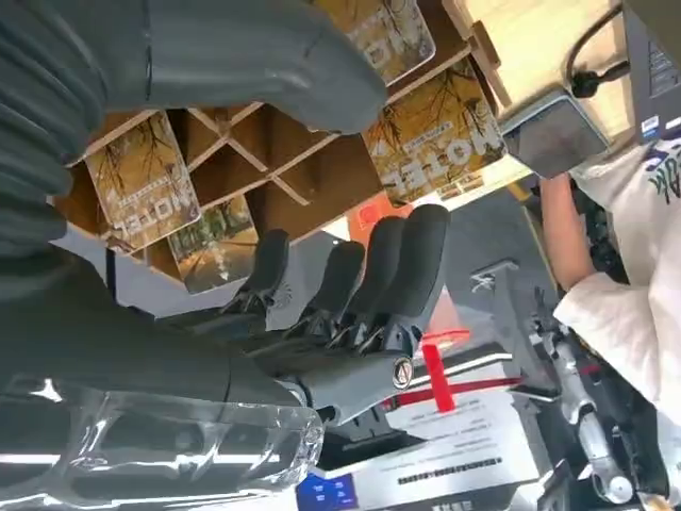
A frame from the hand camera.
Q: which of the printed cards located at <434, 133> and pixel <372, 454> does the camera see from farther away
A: Pixel <372, 454>
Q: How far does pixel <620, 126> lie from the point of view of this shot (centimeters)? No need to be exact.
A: Approximately 48 cm
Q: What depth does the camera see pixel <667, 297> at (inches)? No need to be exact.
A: Approximately 28 in
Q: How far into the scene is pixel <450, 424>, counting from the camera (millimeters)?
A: Approximately 5062 mm
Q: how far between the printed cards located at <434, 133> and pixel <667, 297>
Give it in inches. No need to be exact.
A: Approximately 29 in
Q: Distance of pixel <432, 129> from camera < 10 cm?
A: No
